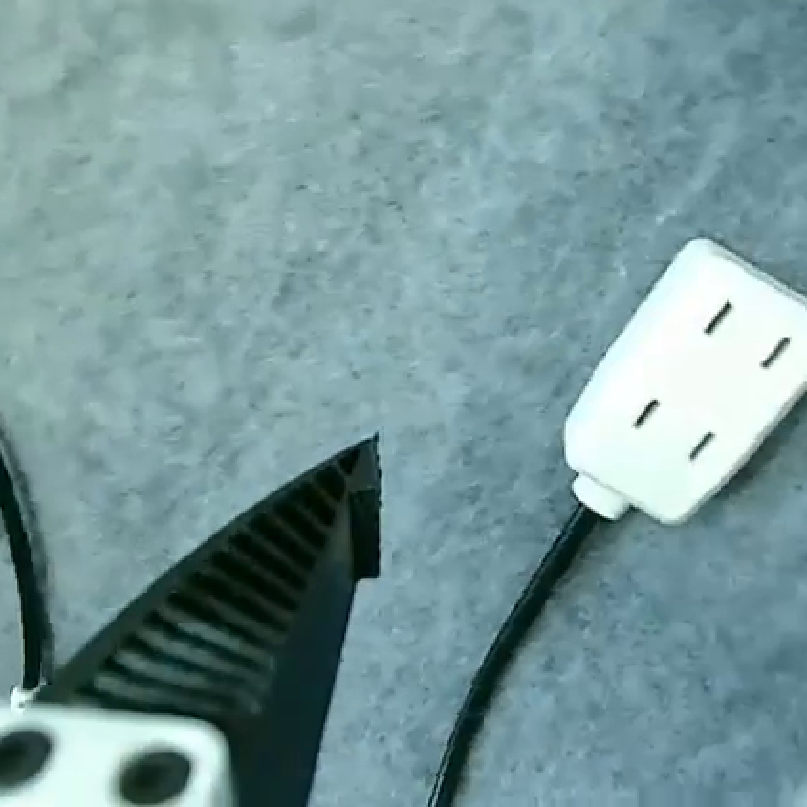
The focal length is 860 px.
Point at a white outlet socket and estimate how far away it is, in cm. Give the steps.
Position in the image: (704, 379)
Edge pixels: (614, 340), (758, 448)
Apparent span = √((758 - 614)² + (448 - 340)²) = 180 px
Actual span ≈ 3.2 cm
Distance from the camera = focal length · actual span / apparent span = 860 · 3.2 / 180 = 15.3 cm
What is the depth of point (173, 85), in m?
0.178
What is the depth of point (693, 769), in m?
0.200
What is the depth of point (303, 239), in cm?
18.1
